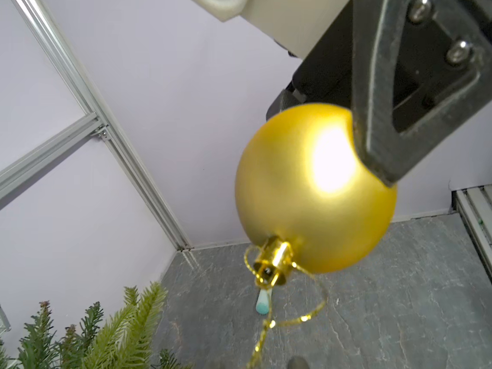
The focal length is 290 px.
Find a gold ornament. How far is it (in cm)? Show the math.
Location: (313, 203)
Edge pixels: (248, 237), (388, 224)
Size in the image = √((388 - 248)² + (237 - 224)²) = 141 px
Real size ≈ 4.5 cm
Distance = focal length × real size / size in the image = 290 × 4.5 / 141 = 9.3 cm
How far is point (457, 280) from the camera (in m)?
0.476
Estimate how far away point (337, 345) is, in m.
0.470
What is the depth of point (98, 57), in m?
0.642
